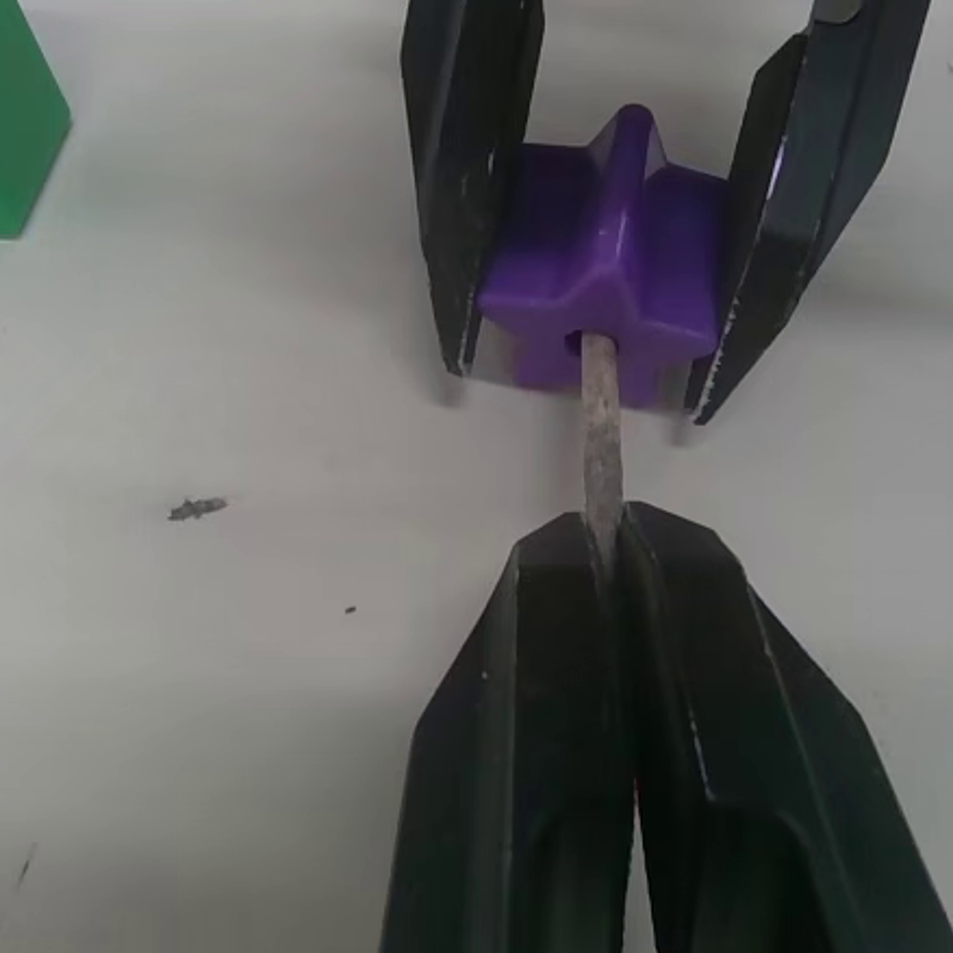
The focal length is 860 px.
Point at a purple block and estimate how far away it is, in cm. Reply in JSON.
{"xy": [608, 242], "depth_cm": 10.3}
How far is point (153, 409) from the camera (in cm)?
12.0
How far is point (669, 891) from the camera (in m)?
0.064
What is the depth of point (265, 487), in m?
0.115
